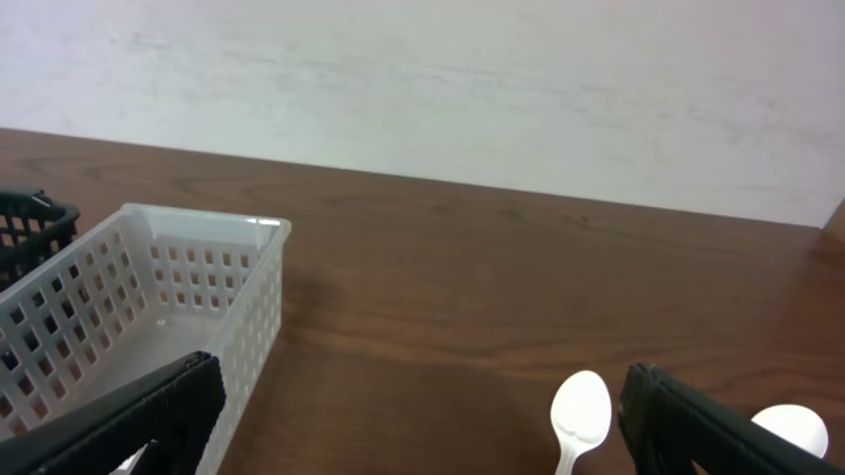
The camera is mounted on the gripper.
gripper-frame in-plane gripper move to the spoon near (582, 411): 0.11 metres right, then 0.15 metres down
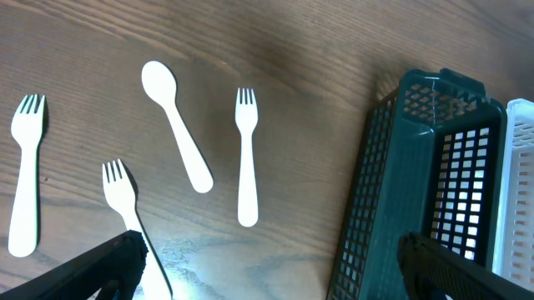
gripper-frame in-plane gripper move to the spoon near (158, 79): 0.13 metres left, then 0.01 metres up
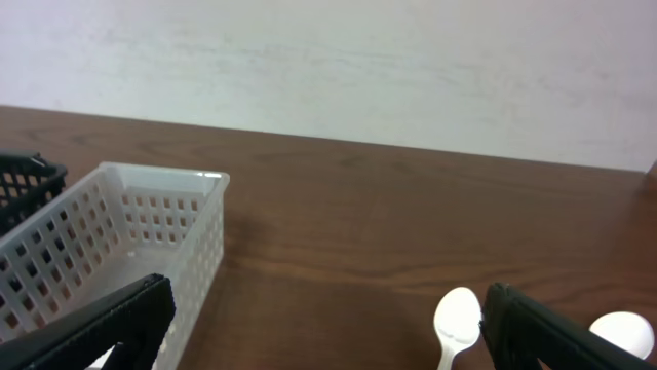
gripper-frame in-plane gripper move to the spoon near (457, 318): 0.11 metres right, then 0.15 metres down
